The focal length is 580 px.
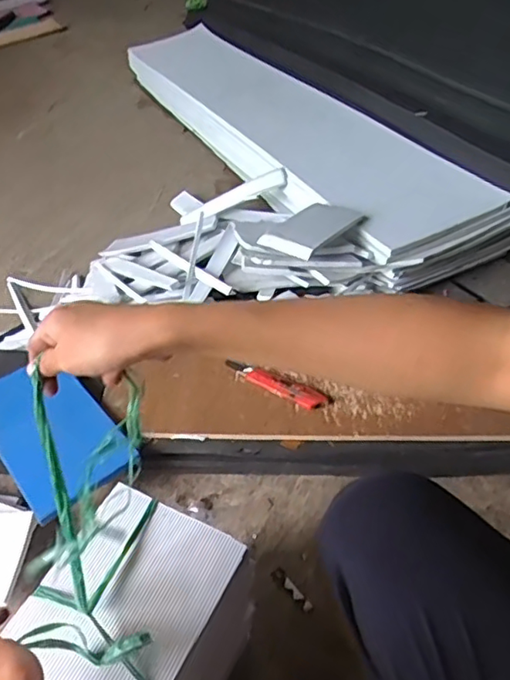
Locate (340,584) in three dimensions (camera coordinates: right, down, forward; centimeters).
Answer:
(5.8, 16.6, 40.5)

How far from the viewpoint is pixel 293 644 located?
706 millimetres

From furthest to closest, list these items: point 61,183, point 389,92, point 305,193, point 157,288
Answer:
point 61,183 > point 389,92 > point 305,193 > point 157,288

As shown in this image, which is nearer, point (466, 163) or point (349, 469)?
point (349, 469)

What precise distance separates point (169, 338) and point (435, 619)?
24.3cm

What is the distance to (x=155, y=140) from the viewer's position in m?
1.641

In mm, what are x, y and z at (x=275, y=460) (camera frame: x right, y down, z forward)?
(30, 173, 845)

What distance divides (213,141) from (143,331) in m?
1.351

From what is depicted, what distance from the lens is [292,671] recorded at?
68.3 centimetres

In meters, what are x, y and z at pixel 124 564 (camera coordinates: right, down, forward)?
(-0.122, 0.210, 0.556)

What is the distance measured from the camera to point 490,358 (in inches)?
12.52

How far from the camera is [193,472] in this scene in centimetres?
88.4

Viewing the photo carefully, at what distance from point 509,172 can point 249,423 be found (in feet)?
2.231

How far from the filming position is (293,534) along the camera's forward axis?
0.795 m

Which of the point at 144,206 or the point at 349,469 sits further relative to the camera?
the point at 144,206

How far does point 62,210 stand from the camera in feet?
4.781

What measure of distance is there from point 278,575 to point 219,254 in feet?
1.862

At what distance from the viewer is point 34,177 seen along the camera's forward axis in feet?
5.154

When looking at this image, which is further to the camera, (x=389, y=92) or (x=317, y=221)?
(x=389, y=92)

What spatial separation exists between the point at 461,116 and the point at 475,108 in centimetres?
3.4

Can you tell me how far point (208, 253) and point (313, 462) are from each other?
0.507 meters

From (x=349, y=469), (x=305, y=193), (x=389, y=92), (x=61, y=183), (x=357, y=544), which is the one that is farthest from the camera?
(x=61, y=183)

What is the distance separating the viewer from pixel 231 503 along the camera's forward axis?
2.774 ft
